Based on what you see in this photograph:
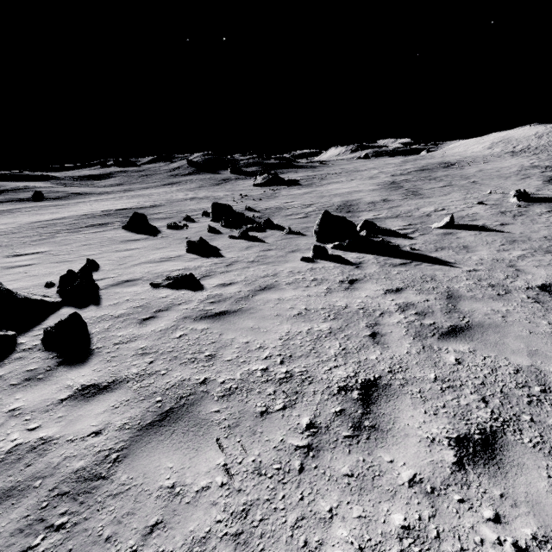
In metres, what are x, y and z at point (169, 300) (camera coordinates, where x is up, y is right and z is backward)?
(-0.55, -2.40, -6.21)

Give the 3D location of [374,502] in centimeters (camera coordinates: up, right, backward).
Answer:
(-170, 74, -207)

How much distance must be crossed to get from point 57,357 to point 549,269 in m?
11.0

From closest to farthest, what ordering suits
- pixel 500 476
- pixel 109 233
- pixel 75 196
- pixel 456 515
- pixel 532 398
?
pixel 456 515 < pixel 500 476 < pixel 532 398 < pixel 109 233 < pixel 75 196

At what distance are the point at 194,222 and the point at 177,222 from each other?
1488mm

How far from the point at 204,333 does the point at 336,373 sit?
2284 millimetres

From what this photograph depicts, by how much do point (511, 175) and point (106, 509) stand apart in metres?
40.7

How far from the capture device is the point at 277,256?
1002cm

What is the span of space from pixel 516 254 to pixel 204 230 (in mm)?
14207

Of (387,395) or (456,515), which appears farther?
(387,395)

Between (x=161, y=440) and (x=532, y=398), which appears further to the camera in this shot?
(x=532, y=398)

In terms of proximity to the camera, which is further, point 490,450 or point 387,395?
point 387,395

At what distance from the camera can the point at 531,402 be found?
2.98 metres

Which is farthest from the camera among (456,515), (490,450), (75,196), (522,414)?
(75,196)

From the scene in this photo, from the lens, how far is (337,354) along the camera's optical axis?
12.9 feet

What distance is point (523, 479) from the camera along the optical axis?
7.24 ft

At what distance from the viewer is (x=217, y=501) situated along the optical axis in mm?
2104

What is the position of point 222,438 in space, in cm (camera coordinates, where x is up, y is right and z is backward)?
(-156, -51, -264)

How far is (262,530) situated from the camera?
1918 millimetres

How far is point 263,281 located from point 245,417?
466 cm

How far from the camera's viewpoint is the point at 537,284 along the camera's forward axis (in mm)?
6410

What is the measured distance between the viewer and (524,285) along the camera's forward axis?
6410 mm

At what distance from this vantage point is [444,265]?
8086mm
